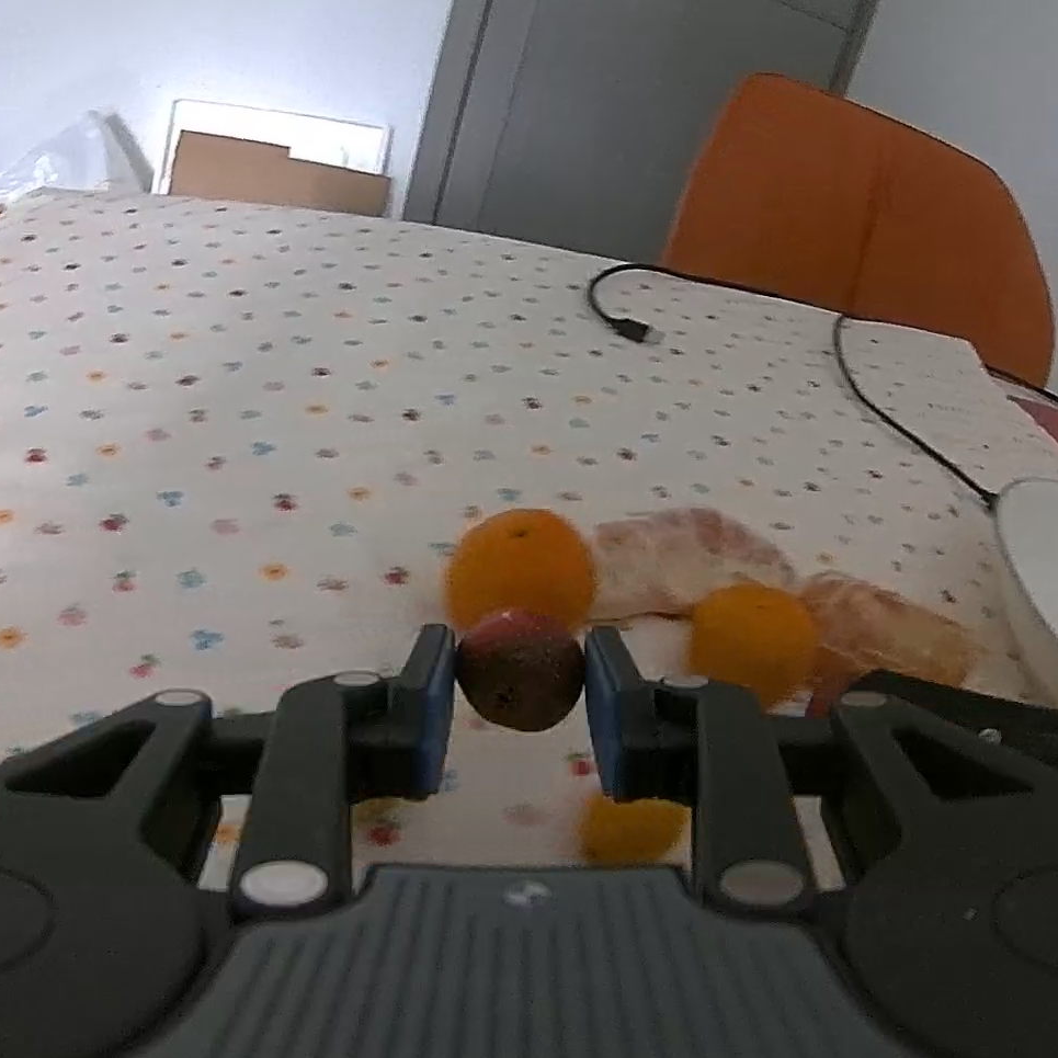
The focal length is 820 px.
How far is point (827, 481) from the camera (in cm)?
35.9
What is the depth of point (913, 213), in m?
0.760
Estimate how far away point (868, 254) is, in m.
0.771
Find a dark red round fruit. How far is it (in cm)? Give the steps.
Location: (518, 671)
Edge pixels: (513, 728), (526, 610)
Size in pixels = √((526 - 513)² + (728 - 610)²) = 119 px
Real size ≈ 2.2 cm
Depth = focal length × real size / size in pixels = 820 × 2.2 / 119 = 15.2 cm
